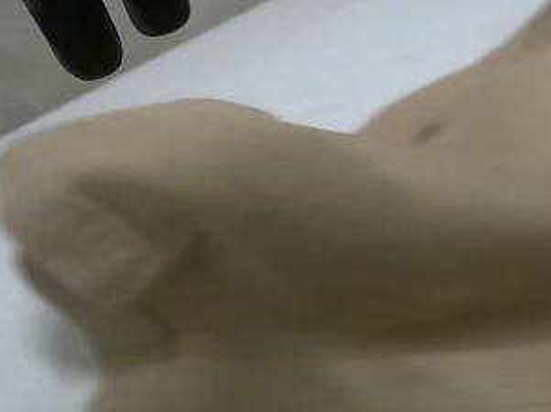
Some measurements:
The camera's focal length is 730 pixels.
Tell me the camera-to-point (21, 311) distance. 38 cm
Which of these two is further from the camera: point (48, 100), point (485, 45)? Point (48, 100)
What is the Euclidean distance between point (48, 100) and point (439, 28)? 39 cm
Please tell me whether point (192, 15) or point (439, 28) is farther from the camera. Point (192, 15)
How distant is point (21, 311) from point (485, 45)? 33 cm
